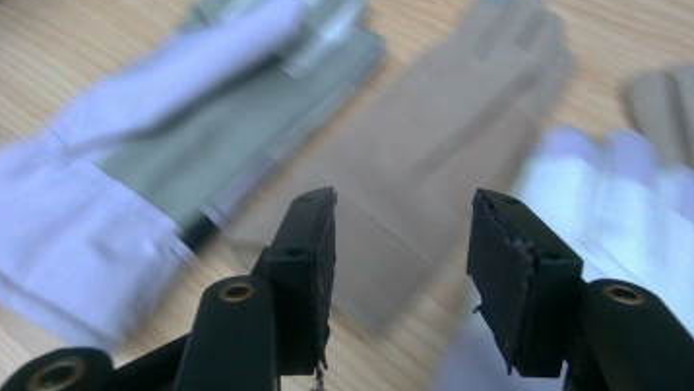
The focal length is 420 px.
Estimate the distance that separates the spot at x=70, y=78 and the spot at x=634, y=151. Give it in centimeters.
Somewhere around 31.7 cm.

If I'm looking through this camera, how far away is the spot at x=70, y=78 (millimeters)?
262 mm from the camera.

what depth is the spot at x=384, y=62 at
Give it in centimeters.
Its depth is about 26.2 cm.

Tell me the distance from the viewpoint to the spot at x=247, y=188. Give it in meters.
Approximately 0.213 m.

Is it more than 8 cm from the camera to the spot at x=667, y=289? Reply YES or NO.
YES

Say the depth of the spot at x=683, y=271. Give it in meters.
Depth: 0.163 m.

